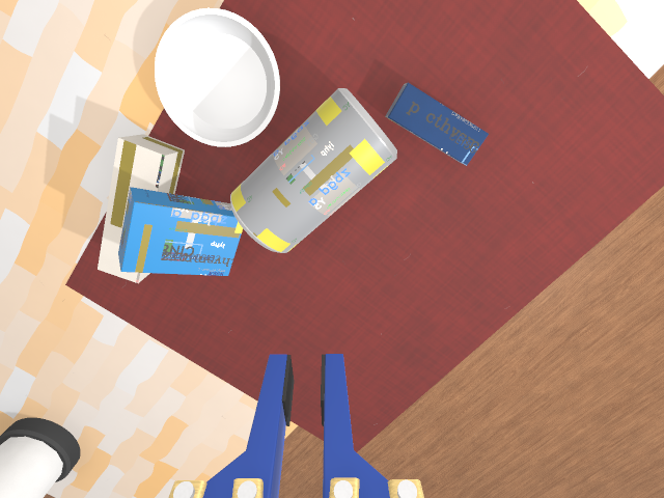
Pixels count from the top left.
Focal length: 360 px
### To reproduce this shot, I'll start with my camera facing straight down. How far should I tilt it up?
21 degrees.

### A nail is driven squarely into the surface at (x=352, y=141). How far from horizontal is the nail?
88 degrees.

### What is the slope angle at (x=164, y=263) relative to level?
34 degrees.

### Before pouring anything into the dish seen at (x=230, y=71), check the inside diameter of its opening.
8.8 cm.

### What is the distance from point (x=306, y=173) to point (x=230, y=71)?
11.4 cm.

